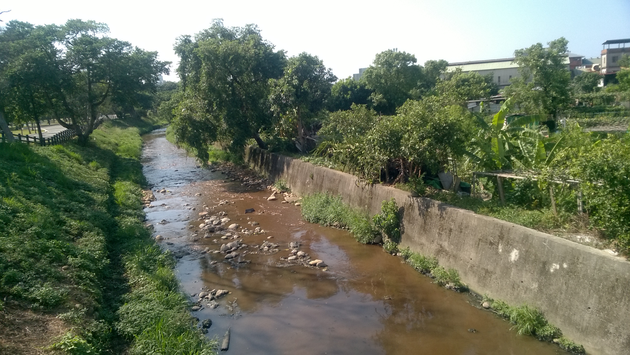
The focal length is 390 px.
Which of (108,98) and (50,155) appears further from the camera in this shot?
(108,98)

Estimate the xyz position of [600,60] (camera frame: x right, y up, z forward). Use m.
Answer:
(42.32, 17.35, 58.44)

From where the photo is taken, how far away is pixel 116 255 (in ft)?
30.8

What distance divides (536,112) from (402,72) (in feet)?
35.3

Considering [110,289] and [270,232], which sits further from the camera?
[270,232]

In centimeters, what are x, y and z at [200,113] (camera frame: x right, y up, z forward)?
(-600, 337, 2069)

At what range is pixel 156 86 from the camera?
27.5 meters

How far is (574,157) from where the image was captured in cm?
759

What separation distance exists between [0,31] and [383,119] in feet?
85.7

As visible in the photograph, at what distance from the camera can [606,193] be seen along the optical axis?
597 centimetres

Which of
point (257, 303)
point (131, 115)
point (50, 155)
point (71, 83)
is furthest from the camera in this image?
point (131, 115)

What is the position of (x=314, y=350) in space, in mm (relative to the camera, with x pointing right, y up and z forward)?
(-2, -2879, 6566)

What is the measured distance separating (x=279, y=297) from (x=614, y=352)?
5.74 metres

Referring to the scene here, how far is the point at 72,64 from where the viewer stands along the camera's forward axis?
74.6ft

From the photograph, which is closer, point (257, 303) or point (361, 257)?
point (257, 303)

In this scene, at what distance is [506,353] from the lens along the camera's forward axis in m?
6.27

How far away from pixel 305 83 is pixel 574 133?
12265 millimetres

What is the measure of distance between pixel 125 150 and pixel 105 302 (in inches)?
940

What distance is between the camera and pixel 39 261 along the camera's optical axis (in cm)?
694

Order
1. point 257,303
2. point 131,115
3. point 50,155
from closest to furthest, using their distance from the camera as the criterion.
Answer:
point 257,303 < point 50,155 < point 131,115

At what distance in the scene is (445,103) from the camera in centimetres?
1070

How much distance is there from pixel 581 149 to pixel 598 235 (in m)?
1.57

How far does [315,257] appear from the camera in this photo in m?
10.5
